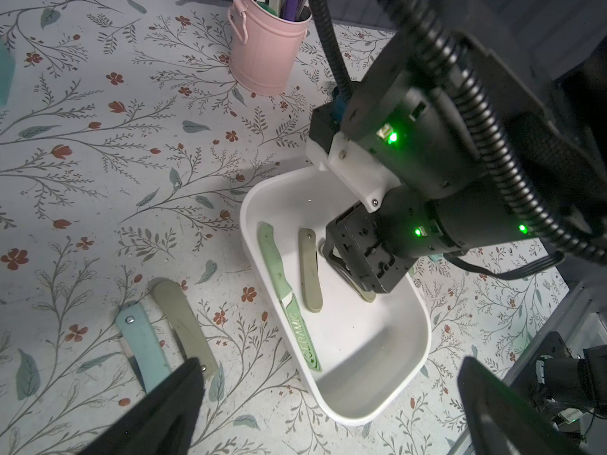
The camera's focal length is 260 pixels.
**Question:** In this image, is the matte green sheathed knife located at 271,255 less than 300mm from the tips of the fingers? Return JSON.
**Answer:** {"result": true}

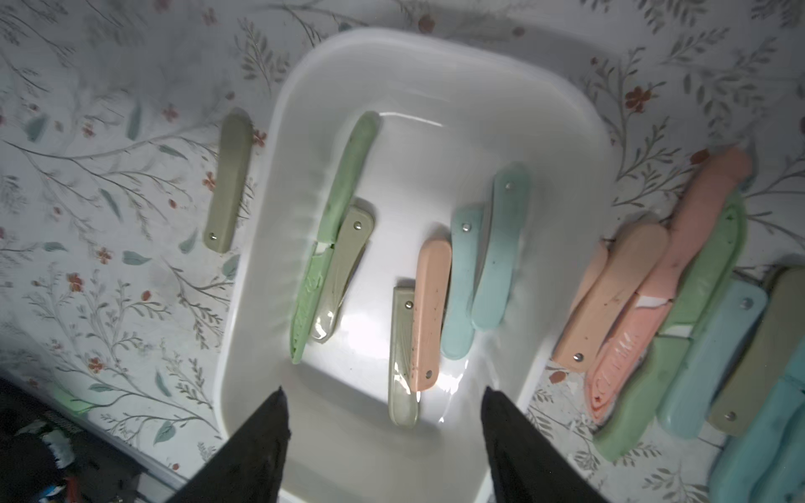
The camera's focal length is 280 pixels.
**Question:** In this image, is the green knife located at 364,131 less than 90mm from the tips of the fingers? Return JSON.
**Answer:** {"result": false}

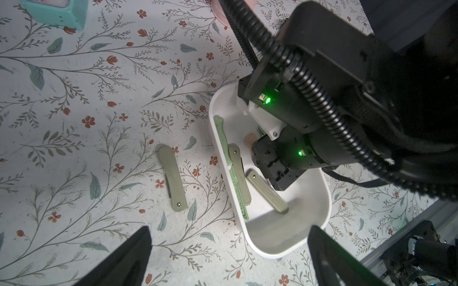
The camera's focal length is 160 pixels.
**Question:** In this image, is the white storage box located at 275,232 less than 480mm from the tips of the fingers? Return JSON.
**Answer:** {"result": true}

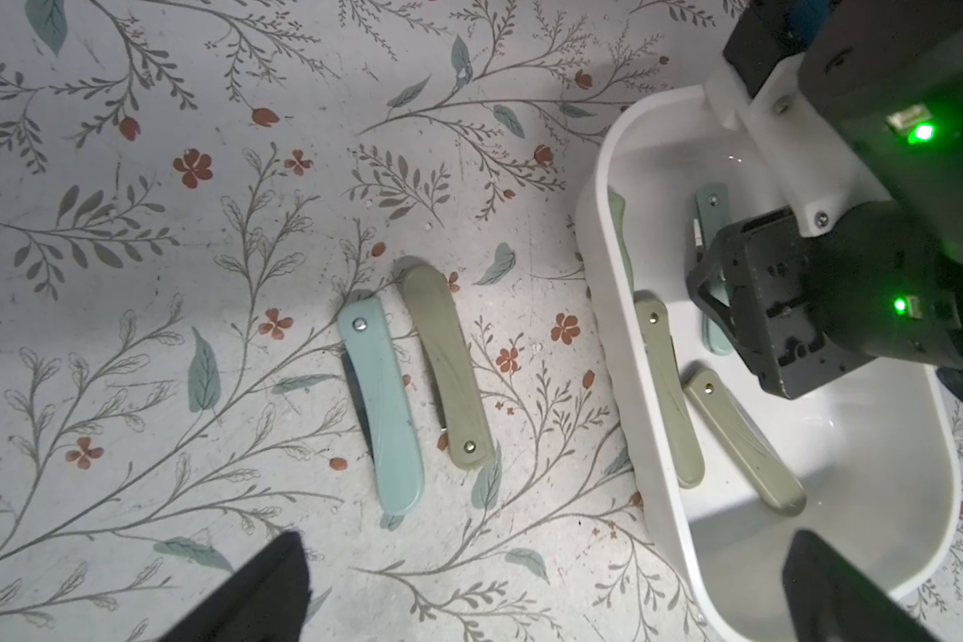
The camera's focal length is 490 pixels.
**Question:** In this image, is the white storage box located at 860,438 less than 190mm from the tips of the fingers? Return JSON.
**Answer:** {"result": false}

